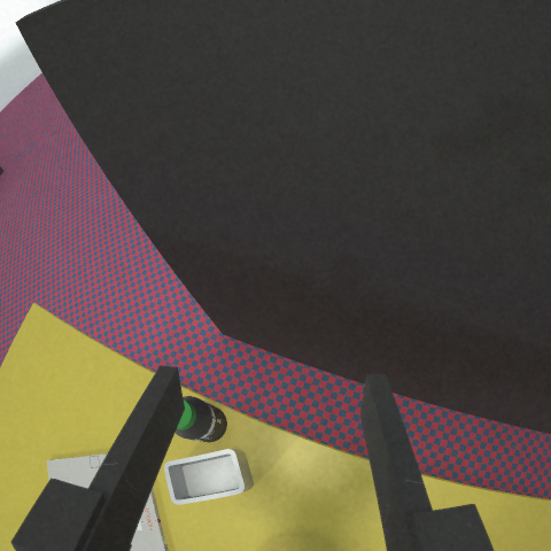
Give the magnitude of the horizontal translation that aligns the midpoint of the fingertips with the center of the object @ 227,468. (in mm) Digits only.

123

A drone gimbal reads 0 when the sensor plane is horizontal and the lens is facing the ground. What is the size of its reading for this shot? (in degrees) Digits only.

30

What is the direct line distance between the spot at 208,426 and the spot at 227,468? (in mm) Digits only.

77

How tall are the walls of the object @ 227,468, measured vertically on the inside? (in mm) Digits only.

42

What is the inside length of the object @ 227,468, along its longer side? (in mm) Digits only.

75

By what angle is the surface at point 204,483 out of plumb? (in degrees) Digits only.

90

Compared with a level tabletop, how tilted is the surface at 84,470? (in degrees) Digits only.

0

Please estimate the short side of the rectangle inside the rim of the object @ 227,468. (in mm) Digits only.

40

